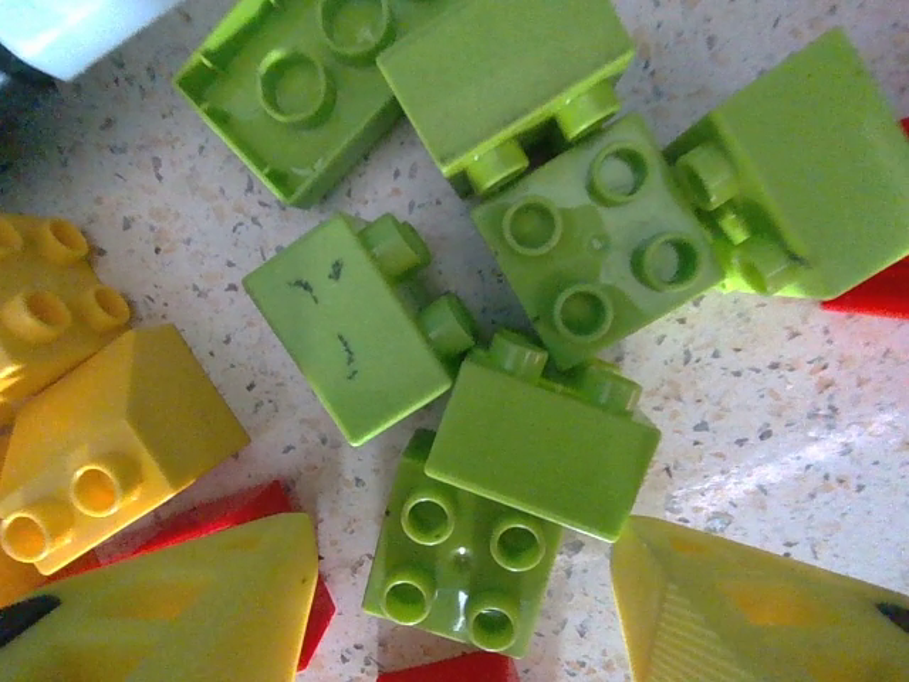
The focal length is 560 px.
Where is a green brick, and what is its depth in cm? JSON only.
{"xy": [462, 564], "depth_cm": 10.0}
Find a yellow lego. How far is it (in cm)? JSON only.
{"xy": [128, 429], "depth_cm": 9.2}
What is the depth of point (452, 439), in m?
0.084
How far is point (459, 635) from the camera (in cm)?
10.3
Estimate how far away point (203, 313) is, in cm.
11.8
